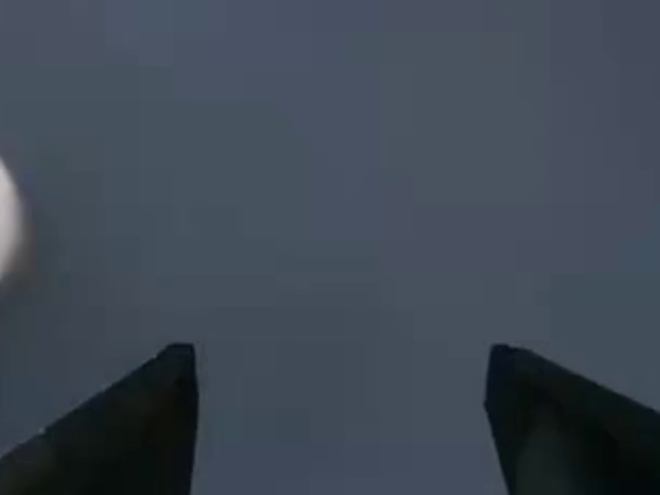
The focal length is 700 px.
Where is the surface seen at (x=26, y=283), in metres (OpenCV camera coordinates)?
(-0.109, 0.013, 0.241)

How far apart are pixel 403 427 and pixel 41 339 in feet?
0.464

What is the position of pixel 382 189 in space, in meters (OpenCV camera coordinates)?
(0.020, -0.022, 0.273)

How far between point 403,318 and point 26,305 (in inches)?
5.57

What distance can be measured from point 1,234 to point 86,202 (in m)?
0.032

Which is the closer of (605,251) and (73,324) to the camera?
(73,324)

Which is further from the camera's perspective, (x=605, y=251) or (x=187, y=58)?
(x=605, y=251)

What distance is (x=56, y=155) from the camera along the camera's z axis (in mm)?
244

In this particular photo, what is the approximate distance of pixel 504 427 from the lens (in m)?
0.100

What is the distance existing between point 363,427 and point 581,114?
0.156 metres

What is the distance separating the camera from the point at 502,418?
0.102 metres

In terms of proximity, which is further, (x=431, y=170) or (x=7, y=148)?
(x=431, y=170)

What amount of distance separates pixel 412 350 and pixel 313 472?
2.39 inches

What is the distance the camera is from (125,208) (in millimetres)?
250

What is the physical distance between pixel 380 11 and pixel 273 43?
0.045m

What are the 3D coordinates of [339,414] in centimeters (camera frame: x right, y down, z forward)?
(0.3, 6.5, 26.9)

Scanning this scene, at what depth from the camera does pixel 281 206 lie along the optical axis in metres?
0.264

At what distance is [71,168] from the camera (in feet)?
0.805

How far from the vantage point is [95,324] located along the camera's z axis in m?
0.247

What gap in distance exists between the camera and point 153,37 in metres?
0.253

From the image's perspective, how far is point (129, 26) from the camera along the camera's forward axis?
0.251m
